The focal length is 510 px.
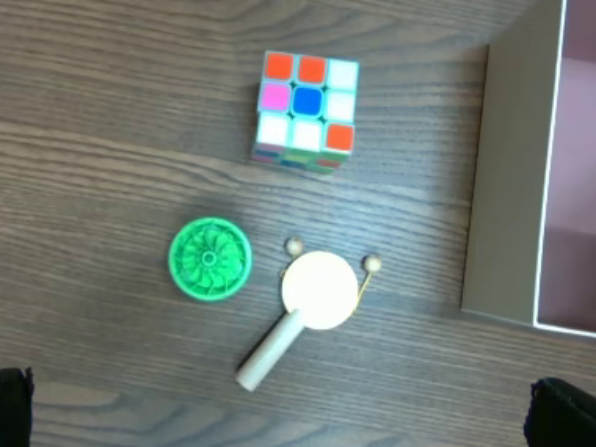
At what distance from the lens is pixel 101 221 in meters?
0.33

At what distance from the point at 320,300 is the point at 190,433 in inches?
4.74

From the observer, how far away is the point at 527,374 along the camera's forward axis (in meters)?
0.35

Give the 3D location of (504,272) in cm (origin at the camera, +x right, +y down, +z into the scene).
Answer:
(11.9, 2.8, 29.7)

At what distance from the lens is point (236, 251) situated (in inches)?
12.50

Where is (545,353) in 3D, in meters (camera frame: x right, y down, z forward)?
(0.168, 0.089, 0.352)

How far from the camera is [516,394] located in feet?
1.14

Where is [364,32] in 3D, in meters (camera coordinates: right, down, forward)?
(0.047, -0.135, 0.358)

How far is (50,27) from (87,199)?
12.2cm

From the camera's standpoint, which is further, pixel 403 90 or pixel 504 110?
pixel 403 90

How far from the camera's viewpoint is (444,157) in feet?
1.17

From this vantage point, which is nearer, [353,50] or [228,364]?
[228,364]

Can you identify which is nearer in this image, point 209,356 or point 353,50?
point 209,356

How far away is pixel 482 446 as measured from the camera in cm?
34.4

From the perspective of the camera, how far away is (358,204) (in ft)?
1.15

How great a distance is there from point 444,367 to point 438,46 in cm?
22.4

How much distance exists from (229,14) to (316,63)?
0.317ft

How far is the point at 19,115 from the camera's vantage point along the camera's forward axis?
333mm

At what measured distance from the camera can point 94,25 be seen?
342mm

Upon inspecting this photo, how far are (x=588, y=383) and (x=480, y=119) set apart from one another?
0.642ft

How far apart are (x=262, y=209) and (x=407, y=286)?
110 mm
